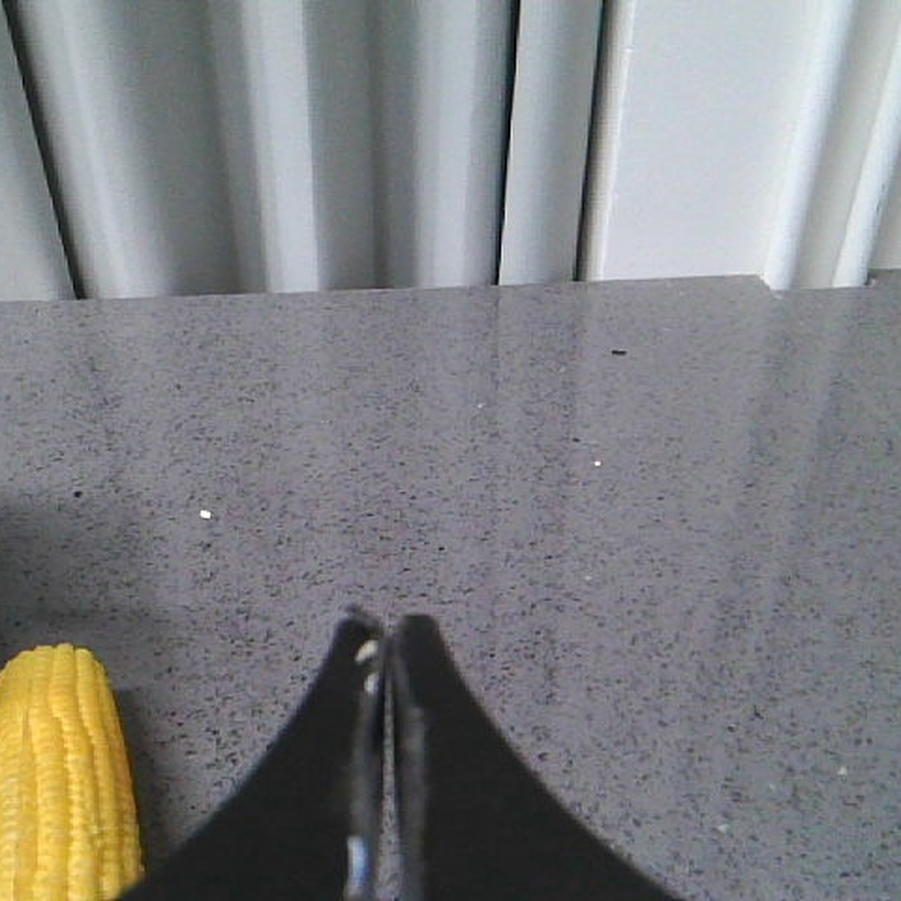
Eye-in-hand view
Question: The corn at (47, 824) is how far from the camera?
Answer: About 0.244m

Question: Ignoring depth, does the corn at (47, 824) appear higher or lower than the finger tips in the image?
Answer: Lower

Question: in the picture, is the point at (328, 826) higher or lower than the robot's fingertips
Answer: Lower

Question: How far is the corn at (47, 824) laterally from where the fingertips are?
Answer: 0.088m left

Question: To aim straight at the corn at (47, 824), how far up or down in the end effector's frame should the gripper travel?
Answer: 0.112m down

